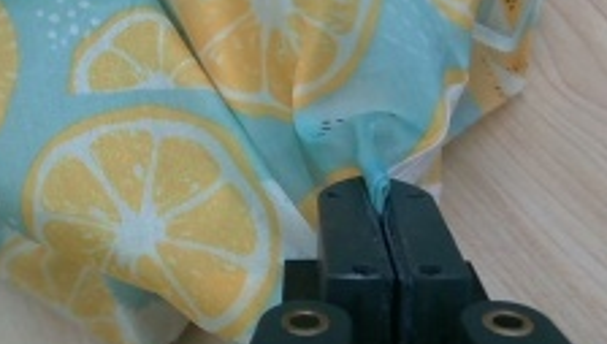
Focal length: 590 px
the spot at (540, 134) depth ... 18.6cm
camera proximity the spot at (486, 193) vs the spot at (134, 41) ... the spot at (134, 41)
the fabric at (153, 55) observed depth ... 12.8cm
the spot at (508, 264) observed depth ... 16.2cm
